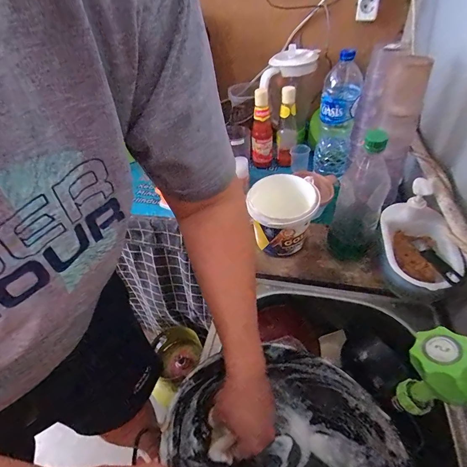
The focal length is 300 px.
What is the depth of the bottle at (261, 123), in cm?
85.1
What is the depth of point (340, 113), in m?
0.685
